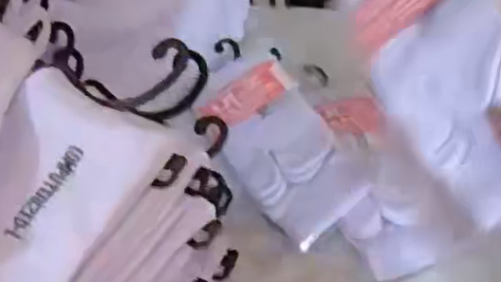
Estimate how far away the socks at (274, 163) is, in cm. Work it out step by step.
Edges: (212, 73), (344, 219)
True span ≈ 14.4 cm
Apparent span = √((344 − 212)² + (219 − 73)²) = 197 px
Focal length ≈ 660 px
Distance = focal length × true span ÷ apparent span = 660 × 14.4 ÷ 197 = 48.2 cm
